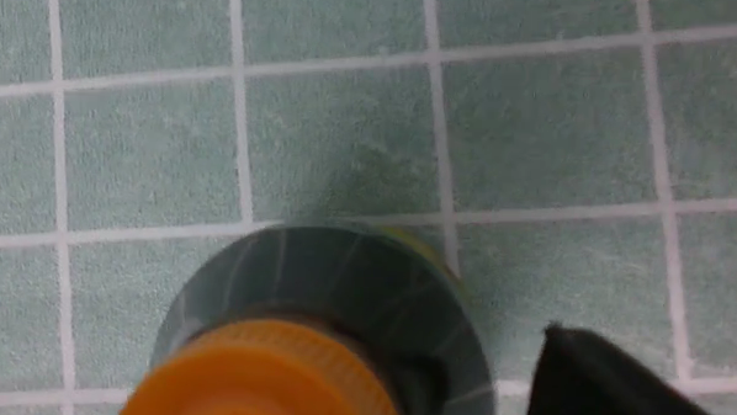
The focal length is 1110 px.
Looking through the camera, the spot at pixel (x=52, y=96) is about 27.8cm away.
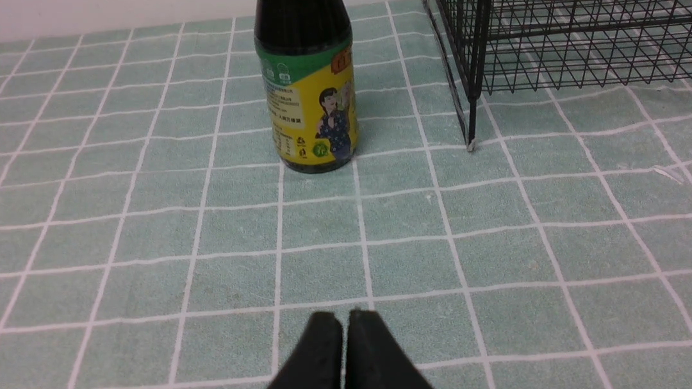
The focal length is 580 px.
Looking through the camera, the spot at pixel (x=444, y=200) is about 34.8cm away.
